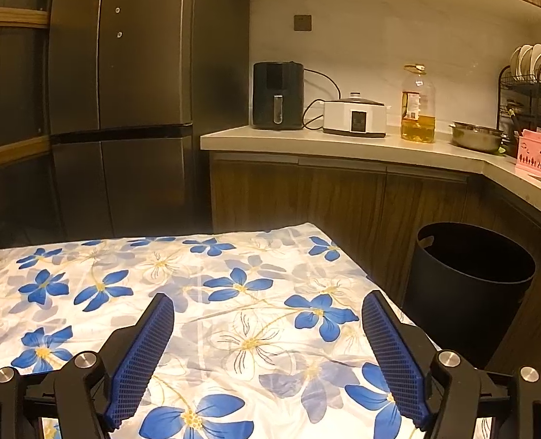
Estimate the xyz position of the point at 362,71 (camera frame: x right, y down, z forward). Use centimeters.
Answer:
(44.1, -71.1, 131.1)

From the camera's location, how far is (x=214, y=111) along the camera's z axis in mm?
1113

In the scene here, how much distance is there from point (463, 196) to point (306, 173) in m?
0.551

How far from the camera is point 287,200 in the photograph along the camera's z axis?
41.32 inches

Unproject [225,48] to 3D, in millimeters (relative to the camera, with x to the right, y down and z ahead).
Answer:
(-183, -699, 1109)

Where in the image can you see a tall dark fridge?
(139, 94)

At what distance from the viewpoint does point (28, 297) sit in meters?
0.355

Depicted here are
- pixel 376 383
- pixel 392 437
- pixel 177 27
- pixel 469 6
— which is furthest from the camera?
pixel 469 6

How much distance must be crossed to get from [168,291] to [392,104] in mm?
1340

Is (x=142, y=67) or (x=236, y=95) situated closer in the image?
(x=142, y=67)

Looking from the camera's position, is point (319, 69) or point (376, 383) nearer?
point (376, 383)

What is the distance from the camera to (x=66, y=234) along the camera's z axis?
120.9cm

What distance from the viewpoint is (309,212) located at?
3.430 feet

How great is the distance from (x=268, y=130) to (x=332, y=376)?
1.105 meters

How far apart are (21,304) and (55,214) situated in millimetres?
1127

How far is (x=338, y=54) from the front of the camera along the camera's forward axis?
4.296 ft

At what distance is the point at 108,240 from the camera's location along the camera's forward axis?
1.893ft

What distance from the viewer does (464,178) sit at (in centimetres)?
87.4
